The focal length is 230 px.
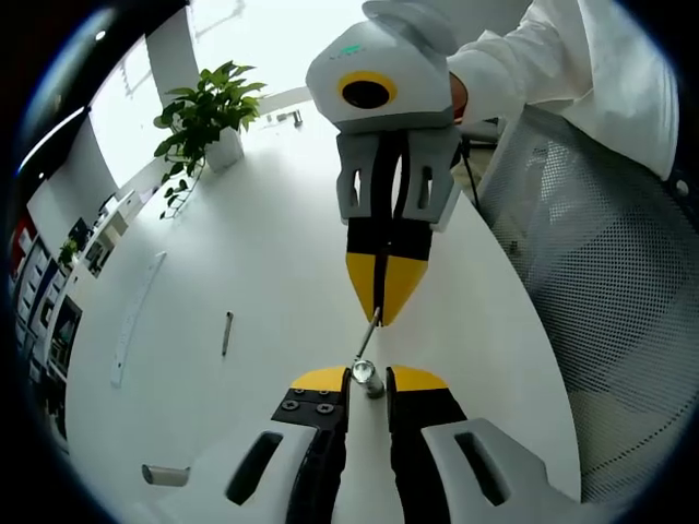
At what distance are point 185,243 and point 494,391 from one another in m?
0.52

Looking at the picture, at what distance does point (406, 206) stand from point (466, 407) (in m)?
0.15

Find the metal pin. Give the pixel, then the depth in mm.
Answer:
(367, 377), 117 mm

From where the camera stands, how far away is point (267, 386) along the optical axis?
0.17 metres

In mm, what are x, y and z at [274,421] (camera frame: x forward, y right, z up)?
(56, -28, -48)

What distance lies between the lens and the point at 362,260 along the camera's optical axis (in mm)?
142

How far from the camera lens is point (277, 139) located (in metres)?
0.69

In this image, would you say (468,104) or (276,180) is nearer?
(468,104)

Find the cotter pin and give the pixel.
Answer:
(368, 331)

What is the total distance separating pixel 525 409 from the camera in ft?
0.41

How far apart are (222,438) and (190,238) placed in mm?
373

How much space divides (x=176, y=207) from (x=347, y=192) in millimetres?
646

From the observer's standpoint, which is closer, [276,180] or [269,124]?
[276,180]

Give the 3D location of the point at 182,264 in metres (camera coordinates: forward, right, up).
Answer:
(0.308, -0.314, 0.003)

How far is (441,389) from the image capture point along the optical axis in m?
0.08

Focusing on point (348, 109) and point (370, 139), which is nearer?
point (348, 109)

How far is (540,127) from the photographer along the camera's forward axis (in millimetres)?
174

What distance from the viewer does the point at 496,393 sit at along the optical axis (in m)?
0.14

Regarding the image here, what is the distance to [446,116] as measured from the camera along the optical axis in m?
0.10
